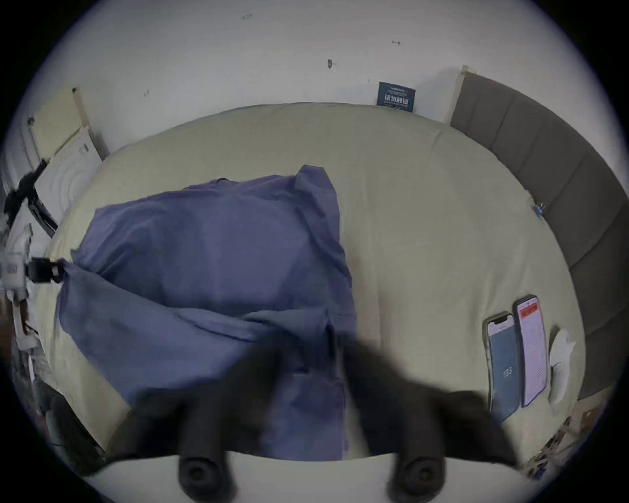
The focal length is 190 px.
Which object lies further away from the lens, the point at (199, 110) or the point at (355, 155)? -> The point at (199, 110)
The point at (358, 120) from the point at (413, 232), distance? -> 447 millimetres
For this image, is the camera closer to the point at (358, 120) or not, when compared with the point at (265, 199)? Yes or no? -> No
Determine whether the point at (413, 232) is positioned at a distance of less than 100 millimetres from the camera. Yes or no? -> No
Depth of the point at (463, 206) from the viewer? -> 243 millimetres
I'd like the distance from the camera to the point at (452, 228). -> 221 millimetres
